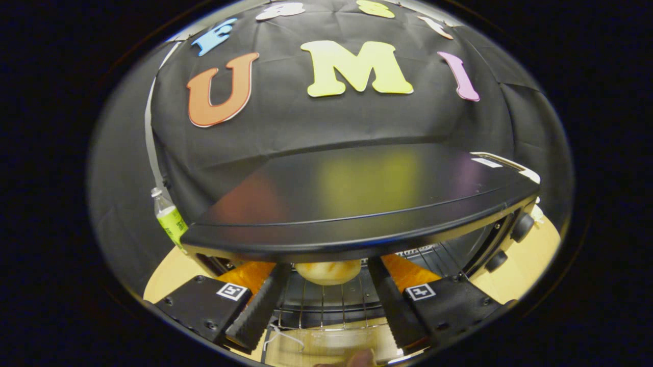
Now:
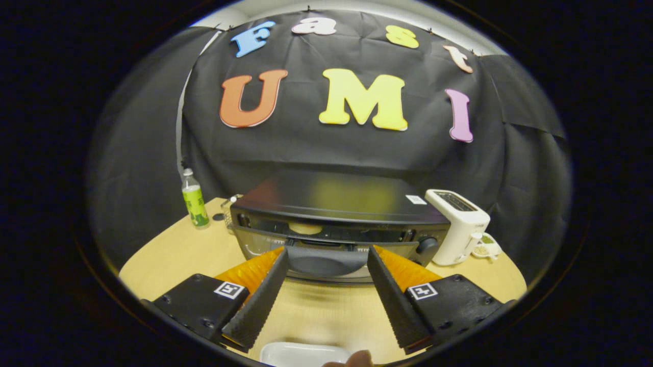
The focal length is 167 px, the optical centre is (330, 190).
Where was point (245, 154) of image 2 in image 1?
[226, 154]
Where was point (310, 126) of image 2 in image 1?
[299, 104]
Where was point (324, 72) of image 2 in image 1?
[302, 46]
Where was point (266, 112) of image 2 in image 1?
[241, 100]
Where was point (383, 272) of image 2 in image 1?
on the gripper
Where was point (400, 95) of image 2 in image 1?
[394, 58]
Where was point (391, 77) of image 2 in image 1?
[379, 43]
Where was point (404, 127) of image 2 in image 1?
[410, 90]
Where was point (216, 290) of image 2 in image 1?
on the gripper
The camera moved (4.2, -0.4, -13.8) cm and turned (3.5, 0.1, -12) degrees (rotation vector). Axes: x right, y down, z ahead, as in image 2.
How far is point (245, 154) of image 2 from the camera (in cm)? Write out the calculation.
Same point in image 1: (226, 154)
Lens distortion: too large to triangulate
Depth ≈ 57.6 cm
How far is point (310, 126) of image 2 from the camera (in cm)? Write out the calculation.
Same point in image 1: (299, 104)
Lens distortion: too large to triangulate
Depth ≈ 56.0 cm
